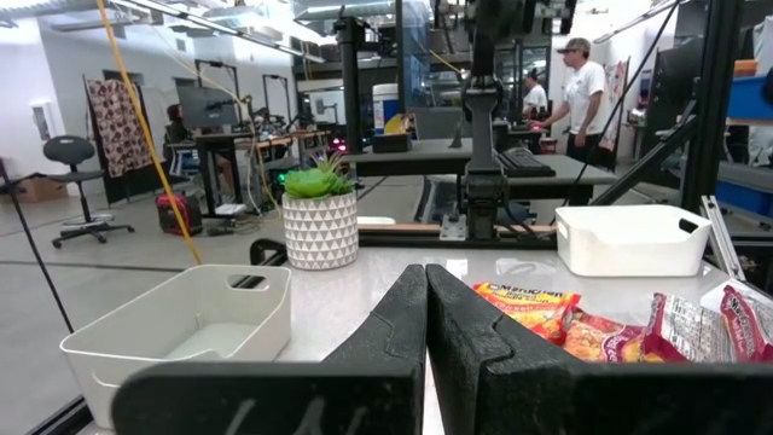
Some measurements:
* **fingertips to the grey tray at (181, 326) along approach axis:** 29.4 cm
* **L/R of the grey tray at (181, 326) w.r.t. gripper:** Left
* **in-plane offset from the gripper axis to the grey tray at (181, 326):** Left: 25.9 cm, down: 22.0 cm
